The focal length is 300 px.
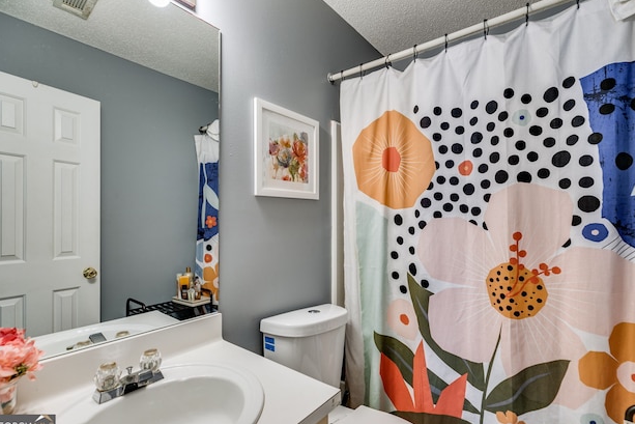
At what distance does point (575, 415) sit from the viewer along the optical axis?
1.06 meters

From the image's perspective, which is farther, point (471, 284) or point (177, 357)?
point (471, 284)

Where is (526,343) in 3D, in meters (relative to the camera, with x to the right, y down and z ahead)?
(0.81, 0.51, 1.14)

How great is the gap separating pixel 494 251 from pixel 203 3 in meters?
1.43

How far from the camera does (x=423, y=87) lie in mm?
1368

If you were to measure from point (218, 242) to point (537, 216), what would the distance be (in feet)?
3.94

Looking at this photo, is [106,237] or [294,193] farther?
[294,193]

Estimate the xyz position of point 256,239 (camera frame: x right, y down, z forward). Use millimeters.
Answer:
(-248, 114, 1227)

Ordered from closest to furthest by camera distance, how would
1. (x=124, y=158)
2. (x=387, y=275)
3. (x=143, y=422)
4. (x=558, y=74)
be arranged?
(x=143, y=422) < (x=124, y=158) < (x=558, y=74) < (x=387, y=275)

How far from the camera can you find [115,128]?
864mm

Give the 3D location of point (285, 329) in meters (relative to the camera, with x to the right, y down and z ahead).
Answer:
(-0.12, 0.45, 1.16)

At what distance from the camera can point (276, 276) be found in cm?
131

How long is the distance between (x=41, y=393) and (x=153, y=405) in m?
0.25

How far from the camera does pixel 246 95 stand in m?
1.20

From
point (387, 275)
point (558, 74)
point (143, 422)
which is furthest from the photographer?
point (387, 275)

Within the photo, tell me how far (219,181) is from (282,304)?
23.9 inches

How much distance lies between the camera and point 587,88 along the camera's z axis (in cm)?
104

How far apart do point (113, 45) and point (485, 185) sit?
1.36m

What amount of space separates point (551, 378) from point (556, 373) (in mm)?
28

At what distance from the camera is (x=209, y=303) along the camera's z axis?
1074 millimetres

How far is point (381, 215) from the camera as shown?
4.79 ft

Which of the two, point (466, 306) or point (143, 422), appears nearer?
point (143, 422)

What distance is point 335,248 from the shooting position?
164 centimetres
